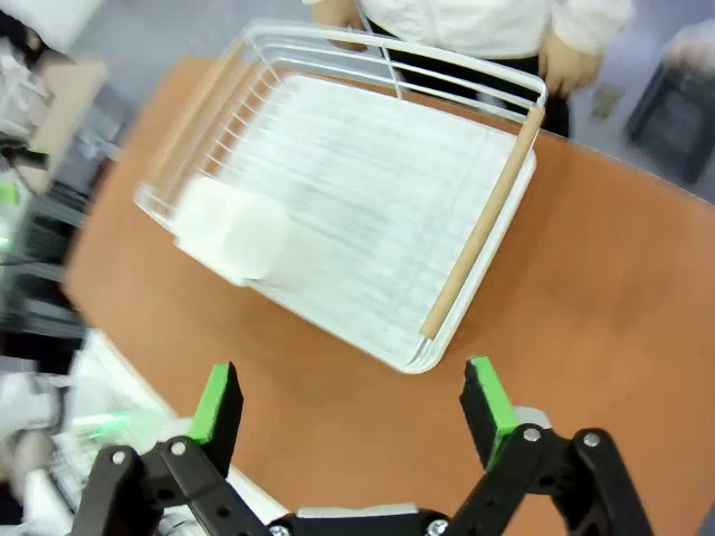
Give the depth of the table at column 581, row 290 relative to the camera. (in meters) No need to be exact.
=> 0.41 meters
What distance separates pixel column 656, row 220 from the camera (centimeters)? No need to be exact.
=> 39 centimeters
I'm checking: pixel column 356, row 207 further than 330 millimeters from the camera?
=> yes
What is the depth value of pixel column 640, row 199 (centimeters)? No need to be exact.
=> 40 centimeters
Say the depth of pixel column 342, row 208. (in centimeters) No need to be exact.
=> 54 centimeters
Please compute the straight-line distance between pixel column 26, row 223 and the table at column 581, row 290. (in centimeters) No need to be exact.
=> 171 centimeters
